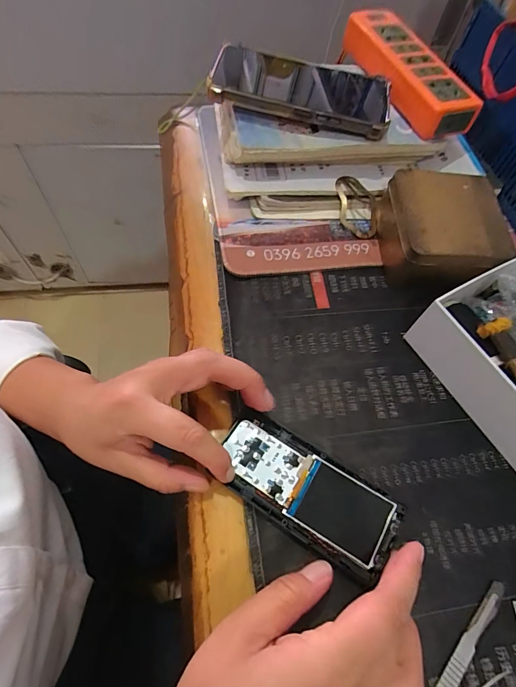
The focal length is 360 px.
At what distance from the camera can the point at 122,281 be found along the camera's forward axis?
47.32 inches

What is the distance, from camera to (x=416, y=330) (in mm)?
295

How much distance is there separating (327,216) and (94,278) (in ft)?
3.31

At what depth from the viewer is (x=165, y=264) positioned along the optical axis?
1141 mm

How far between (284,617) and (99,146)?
958 millimetres

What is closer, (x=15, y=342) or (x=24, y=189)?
(x=15, y=342)

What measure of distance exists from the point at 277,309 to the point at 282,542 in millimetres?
183

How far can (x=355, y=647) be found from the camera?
143 millimetres

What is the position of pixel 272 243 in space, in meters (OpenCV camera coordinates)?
(0.013, -0.091, 0.342)

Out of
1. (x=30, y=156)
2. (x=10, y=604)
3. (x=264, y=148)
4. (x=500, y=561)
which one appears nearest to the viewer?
(x=10, y=604)

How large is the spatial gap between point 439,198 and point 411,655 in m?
0.33

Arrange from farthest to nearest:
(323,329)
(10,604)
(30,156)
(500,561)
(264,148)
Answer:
(30,156) → (264,148) → (323,329) → (500,561) → (10,604)

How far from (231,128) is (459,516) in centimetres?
38.1

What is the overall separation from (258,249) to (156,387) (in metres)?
0.17

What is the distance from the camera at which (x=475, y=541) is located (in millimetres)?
230

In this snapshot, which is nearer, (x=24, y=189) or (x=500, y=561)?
(x=500, y=561)

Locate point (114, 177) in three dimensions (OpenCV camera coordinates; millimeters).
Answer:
(-348, -398, 909)

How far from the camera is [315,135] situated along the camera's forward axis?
0.36 m

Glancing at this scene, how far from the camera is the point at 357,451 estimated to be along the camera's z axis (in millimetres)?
254

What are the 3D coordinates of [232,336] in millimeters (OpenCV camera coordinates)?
(-21, -5, 300)

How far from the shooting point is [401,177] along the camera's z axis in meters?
0.33

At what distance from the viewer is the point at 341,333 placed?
0.30 meters

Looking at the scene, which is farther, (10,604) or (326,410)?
(326,410)
